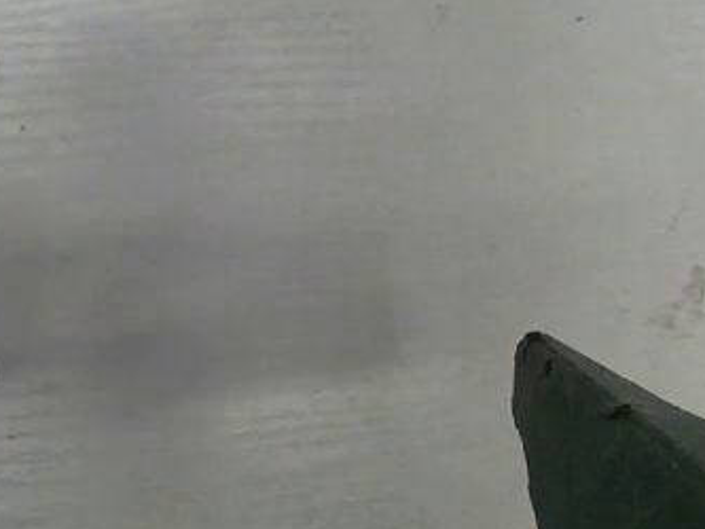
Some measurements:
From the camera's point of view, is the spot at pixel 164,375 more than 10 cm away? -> yes
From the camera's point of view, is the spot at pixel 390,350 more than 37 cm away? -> no
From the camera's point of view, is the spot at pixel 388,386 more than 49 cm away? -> no
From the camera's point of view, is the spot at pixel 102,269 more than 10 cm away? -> yes
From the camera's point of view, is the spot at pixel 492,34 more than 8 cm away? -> yes
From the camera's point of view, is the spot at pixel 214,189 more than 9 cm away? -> yes
